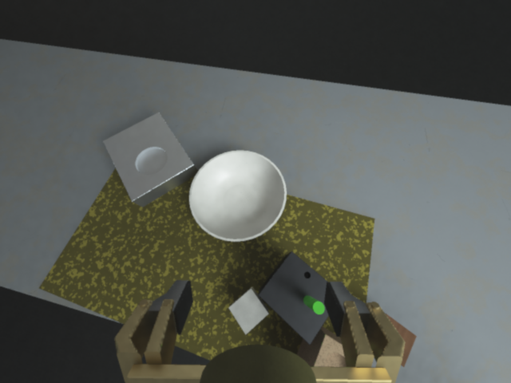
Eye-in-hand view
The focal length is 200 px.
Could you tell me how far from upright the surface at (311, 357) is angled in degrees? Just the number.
0
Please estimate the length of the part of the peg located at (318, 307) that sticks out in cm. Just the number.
4.5
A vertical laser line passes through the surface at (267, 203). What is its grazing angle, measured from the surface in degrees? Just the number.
54
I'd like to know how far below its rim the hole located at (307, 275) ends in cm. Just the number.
1.2
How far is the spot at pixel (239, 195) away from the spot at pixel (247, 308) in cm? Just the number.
16.6
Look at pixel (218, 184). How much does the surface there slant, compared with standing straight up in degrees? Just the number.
55
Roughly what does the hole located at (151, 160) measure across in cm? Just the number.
5.4
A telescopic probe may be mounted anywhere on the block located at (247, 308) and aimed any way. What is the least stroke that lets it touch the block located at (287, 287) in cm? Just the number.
0.5
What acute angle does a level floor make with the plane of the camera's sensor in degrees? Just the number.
22
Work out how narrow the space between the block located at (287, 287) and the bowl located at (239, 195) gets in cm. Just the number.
4.0
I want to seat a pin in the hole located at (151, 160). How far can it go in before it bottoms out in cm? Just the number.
0.6
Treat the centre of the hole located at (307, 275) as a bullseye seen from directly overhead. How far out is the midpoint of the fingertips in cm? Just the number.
5.5
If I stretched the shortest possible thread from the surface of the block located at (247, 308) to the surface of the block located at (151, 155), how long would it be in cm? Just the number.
20.7
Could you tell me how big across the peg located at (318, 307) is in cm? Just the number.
1.0
